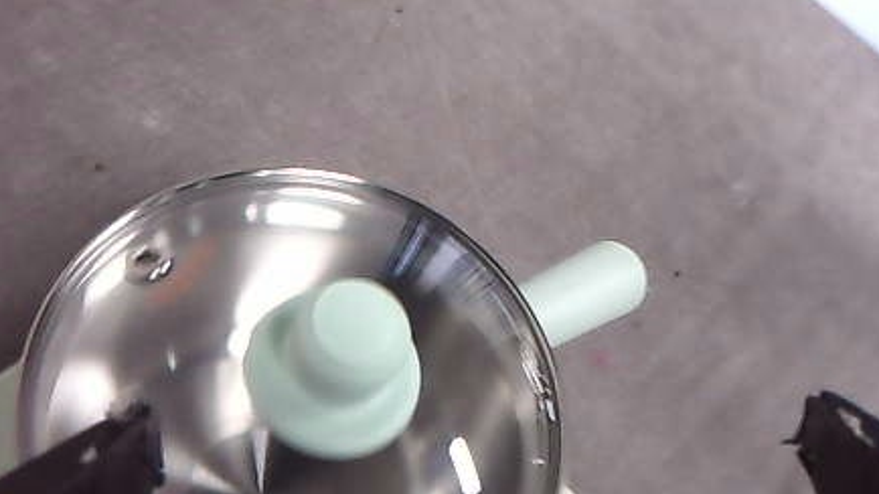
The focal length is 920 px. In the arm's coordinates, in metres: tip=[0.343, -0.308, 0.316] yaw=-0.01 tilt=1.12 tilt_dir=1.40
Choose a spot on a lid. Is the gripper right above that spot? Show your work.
Lid: at (296, 418)
Where the gripper would land: below the image
Gap right in the image ≈ -0.015 m
Gap up in the image ≈ 0.061 m
Image right, in the arm's axes = (cos(yaw), sin(yaw)) = (cos(-0.01), sin(-0.01)) = (1.000, -0.010)
Image up, in the arm's axes = (-sin(yaw), cos(yaw)) = (0.010, 1.000)
Move = gap right × image right + gap up × image up = -0.015 × (1.000, -0.010) + 0.061 × (0.010, 1.000) = (-0.014, 0.061) m
Target = tip + move = (0.343, -0.308) + (-0.014, 0.061) = (0.329, -0.247) m
Distance to move = √((-0.014)² + 0.061²) = 0.063 m
Lined up (within 0.02 m)? 0.063 ≥ 0.02, so no
